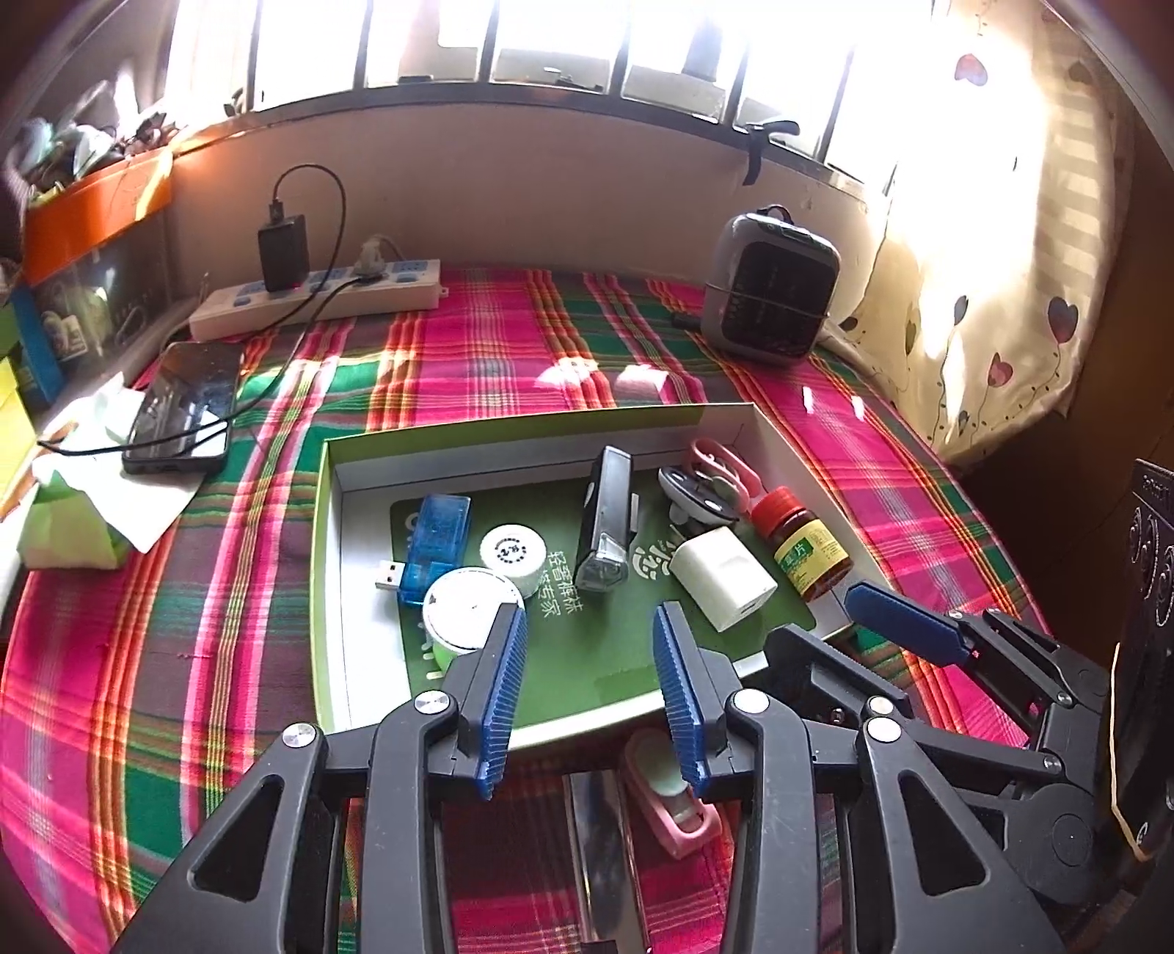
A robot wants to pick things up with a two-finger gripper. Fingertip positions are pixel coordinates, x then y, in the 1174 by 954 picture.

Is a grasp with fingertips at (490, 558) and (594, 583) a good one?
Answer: No

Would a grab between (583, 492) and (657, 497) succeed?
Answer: No

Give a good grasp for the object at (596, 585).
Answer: [[557, 520], [652, 538]]

